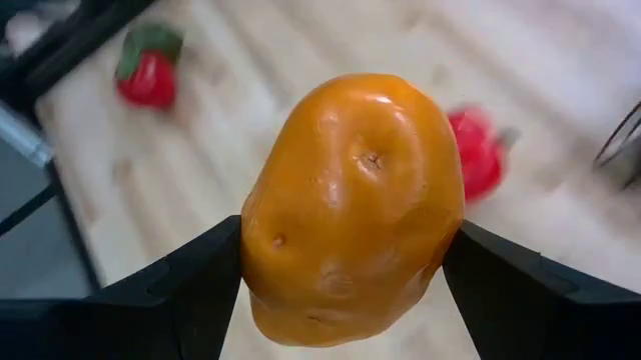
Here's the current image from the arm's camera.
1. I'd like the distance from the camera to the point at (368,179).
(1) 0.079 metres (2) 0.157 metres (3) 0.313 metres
(1) 0.079 metres
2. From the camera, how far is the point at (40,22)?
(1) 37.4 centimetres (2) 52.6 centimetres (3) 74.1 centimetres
(2) 52.6 centimetres
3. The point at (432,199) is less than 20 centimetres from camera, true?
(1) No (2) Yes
(2) Yes
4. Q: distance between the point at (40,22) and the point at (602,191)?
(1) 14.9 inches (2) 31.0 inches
(2) 31.0 inches
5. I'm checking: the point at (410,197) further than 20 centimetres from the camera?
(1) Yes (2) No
(2) No
